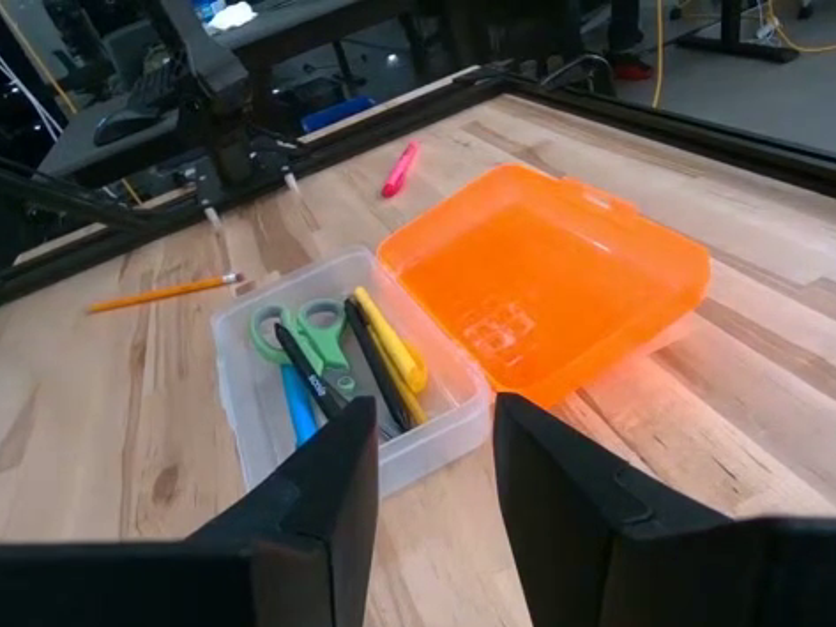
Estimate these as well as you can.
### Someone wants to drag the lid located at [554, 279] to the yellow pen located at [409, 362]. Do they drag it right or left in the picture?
Left

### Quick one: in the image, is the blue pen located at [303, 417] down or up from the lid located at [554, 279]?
Down

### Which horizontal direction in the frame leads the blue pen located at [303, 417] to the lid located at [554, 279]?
Right

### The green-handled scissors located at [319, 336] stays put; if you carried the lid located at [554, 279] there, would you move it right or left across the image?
Left

